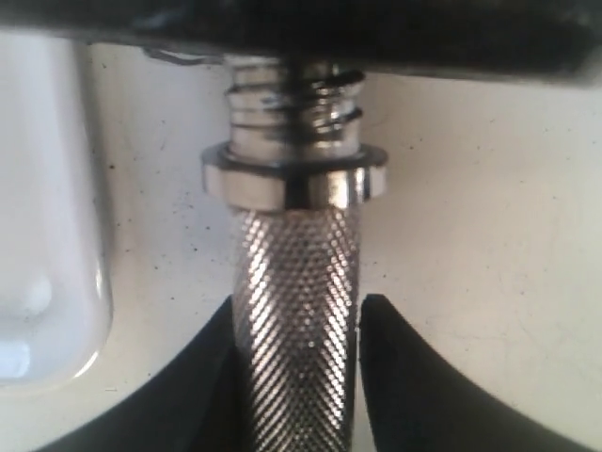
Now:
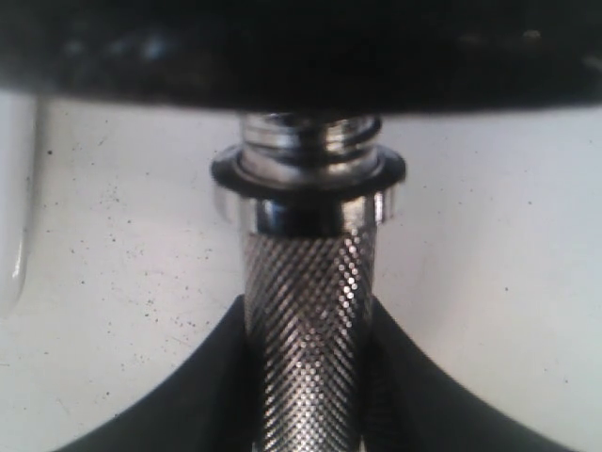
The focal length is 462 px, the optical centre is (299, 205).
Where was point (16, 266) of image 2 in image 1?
[102, 291]
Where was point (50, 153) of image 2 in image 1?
[112, 167]
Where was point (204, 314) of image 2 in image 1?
hidden
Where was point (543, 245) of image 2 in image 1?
out of view
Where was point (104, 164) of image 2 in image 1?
[170, 169]
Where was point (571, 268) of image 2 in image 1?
out of view
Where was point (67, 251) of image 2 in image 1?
[150, 269]
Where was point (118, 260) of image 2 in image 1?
[203, 270]
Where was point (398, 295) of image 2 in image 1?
[531, 265]
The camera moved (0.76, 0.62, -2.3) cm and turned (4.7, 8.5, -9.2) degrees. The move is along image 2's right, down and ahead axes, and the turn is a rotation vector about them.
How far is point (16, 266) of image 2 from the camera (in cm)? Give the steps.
In image 1: (102, 291)
Lens distortion: small
Corrected for the turn = (102, 291) rotated by (-4.7, -8.5, 9.2) degrees = (-5, 298)
Disparity in y = 298 - 266 = 32 px
Pixels from centre = 298 - 205 = 93 px
Depth = (focal length · move down - pixels from centre · move ahead) / disparity = (462 · 0.62 - 93 · (-2.3)) / 32 = (286.44 - (-213.9)) / 32 = 500.34 / 32 = 15.6 cm
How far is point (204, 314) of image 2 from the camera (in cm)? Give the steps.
In image 1: hidden, so can't triangulate
Estimated depth ≈ 16.5 cm
